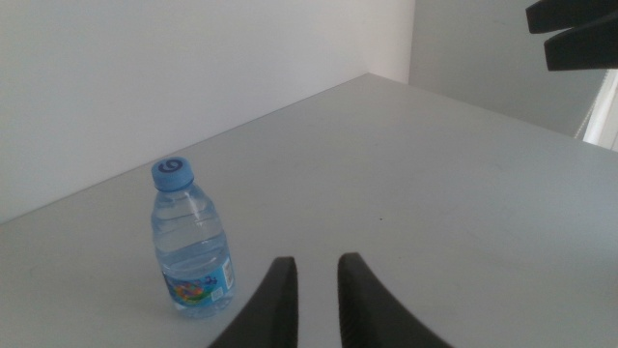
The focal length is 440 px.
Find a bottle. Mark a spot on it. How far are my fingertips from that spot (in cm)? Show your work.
Where the fingertips would meet: at (323, 286), depth ~ 11.9 cm
Bottle: at (191, 250), depth ~ 39.7 cm
Forward = object depth - fingertip depth = 39.7 - 11.9 = 27.8 cm
Right of the fingertips ~ -11.0 cm
Down from the fingertips ~ 3.9 cm
Distance = sqrt(forward**2 + right**2 + down**2) = sqrt(27.8**2 + (-11.0)**2 + 3.9**2) = 30.2 cm
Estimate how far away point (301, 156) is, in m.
0.69
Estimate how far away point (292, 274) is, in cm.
10.7
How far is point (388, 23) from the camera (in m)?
0.94
